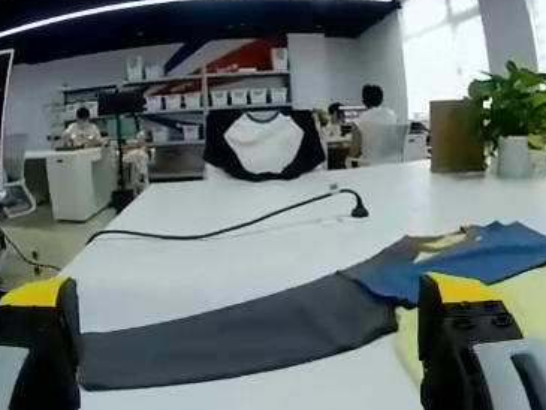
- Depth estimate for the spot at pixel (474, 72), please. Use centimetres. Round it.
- It's 262 cm away.
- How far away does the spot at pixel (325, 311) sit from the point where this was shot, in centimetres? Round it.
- Estimated at 33 cm.
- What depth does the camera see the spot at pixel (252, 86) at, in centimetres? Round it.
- It's 493 cm away.
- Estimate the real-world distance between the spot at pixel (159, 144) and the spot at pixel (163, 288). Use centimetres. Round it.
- I get 502 cm.
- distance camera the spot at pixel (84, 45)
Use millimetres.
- Roughly 4462 mm from the viewpoint.
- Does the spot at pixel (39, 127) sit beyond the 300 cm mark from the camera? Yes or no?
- Yes
